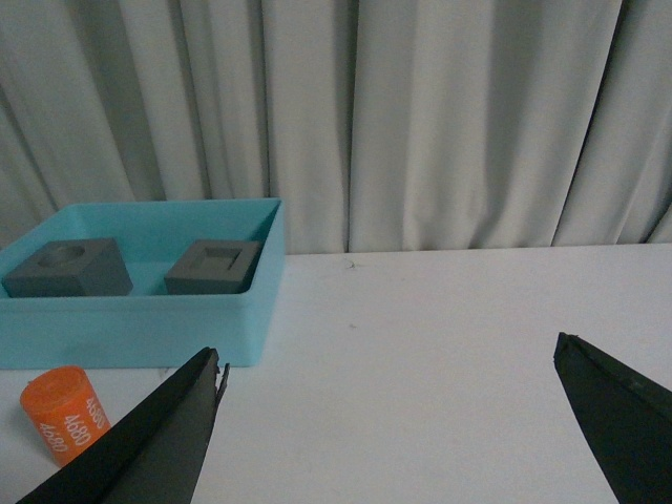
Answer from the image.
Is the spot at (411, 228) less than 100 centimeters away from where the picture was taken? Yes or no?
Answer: Yes.
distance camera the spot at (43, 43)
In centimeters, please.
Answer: Around 48.2 centimeters.
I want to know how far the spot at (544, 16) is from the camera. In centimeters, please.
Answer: Around 47.4 centimeters.
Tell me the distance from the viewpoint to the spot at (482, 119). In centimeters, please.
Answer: Around 55.0 centimeters.
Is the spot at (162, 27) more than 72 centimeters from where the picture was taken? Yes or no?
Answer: No.
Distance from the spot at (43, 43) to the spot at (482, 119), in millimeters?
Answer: Around 542 millimeters.
